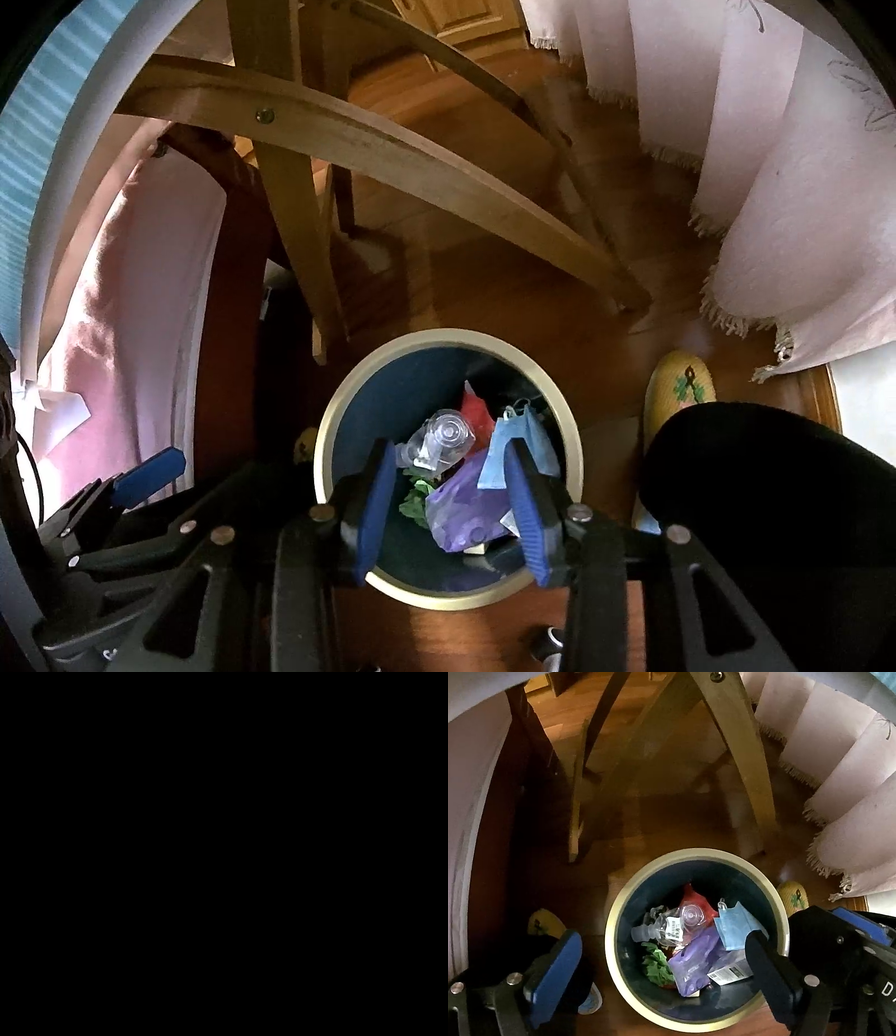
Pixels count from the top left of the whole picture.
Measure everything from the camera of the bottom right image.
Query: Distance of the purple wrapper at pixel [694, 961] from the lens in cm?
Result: 28.9
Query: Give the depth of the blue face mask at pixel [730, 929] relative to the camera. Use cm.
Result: 31.0
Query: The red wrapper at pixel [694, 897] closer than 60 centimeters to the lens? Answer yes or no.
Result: yes
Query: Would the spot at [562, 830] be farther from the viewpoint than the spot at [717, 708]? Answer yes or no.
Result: yes
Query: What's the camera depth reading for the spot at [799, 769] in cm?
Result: 60.1
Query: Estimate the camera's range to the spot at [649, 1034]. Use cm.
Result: 39.5
